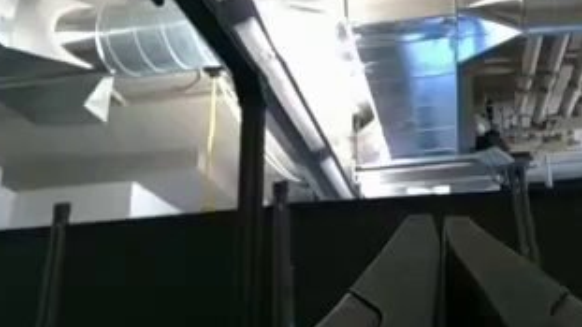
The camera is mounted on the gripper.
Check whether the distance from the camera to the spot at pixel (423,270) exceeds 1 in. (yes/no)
yes
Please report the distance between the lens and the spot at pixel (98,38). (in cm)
about 280.9 cm
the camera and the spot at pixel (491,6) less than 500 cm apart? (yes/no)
yes
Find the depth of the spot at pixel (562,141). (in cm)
about 402.9 cm
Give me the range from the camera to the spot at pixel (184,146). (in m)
about 3.784 m
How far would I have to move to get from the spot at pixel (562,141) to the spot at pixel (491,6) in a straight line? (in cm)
about 210.0 cm
